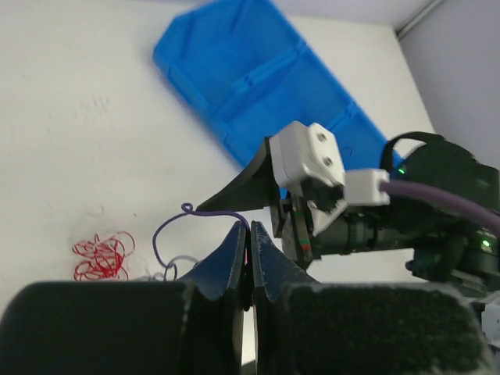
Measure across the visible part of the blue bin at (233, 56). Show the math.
Real size ≈ 24.7 cm
Edges: (220, 140), (317, 57)
Apparent size = √((317 - 220)² + (140 - 57)²) = 128 px
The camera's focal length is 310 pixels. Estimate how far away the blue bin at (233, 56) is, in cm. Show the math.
Depth = focal length × real size / apparent size = 310 × 24.7 / 128 = 59.8 cm
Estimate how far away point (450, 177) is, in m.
0.199
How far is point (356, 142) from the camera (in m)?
0.631
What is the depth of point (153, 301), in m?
0.032
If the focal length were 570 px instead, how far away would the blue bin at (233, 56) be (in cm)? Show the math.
Depth = focal length × real size / apparent size = 570 × 24.7 / 128 = 110.0 cm
